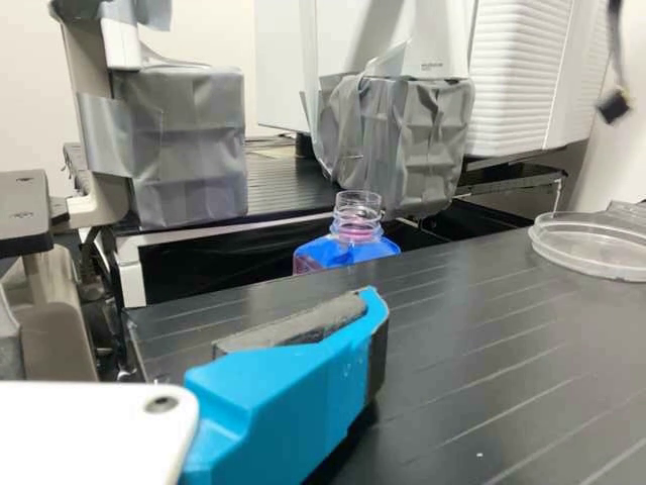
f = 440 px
1. What is the distance between the surface at (x=171, y=366) and the surface at (x=624, y=233), measured point to point?
A. 0.589m B. 0.340m
B
2. What's the distance to the surface at (x=596, y=408) from the camera position?
A. 0.167m B. 0.354m
A
3. Could you estimate how far the surface at (x=412, y=427) is from the camera?
A. 0.073m B. 0.156m
B
4. The surface at (x=373, y=119) vs the surface at (x=453, y=389): is the first one farther from the camera?
A. No B. Yes
B
5. Give me the depth of the surface at (x=405, y=317).
A. 0.229m B. 0.415m
A
